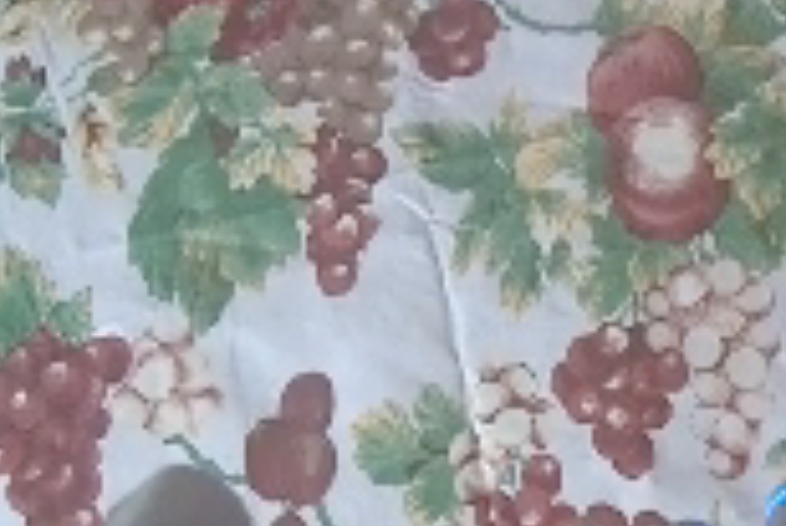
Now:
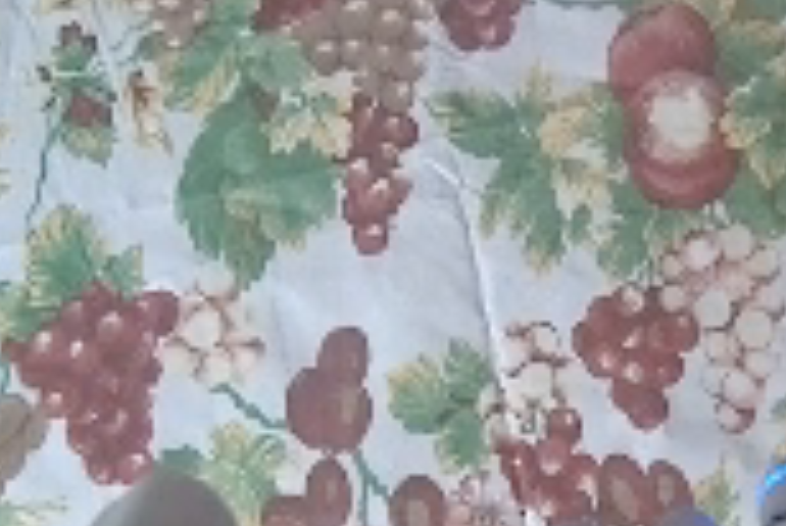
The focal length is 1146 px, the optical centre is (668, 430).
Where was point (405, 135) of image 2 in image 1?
[373, 168]
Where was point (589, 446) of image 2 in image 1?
[570, 496]
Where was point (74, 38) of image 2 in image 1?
[22, 72]
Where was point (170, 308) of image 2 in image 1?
[121, 355]
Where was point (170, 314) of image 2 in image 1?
[121, 361]
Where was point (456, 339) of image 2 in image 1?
[428, 384]
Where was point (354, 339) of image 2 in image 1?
[319, 385]
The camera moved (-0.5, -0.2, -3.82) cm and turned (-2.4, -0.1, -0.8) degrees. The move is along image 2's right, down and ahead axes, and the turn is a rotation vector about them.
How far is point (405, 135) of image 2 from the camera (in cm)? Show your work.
Same point in image 1: (373, 168)
Lens distortion: small, but non-square pixels can throw off triangulation
Depth by eye ≈ 55.8 cm
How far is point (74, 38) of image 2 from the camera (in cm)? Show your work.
Same point in image 1: (22, 72)
Lens distortion: small, but non-square pixels can throw off triangulation
Depth by eye ≈ 56.7 cm
